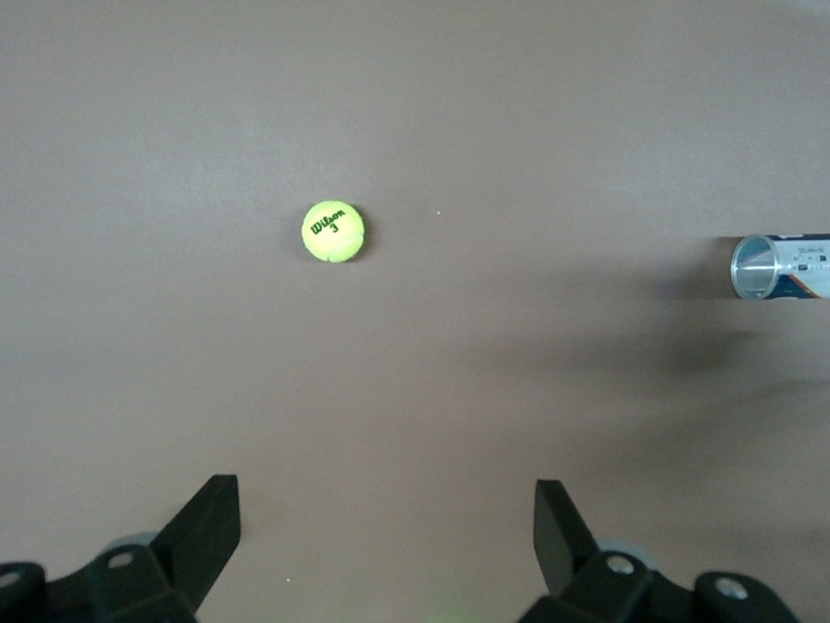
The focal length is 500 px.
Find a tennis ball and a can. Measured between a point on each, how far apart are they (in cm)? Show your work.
Tennis ball: pixel (332, 226), depth ≈ 54.0 cm
Can: pixel (773, 266), depth ≈ 54.6 cm
Difference in the image plane ≈ 48.3 cm
Depth difference = 54.6 - 54.0 = 0.6 cm
Straight-line distance = √(difference in the image plane² + depth difference²) = √(48.3² + 0.6²) = 48.3 cm
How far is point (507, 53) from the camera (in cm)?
56.7
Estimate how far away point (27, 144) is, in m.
0.58
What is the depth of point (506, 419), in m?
0.64
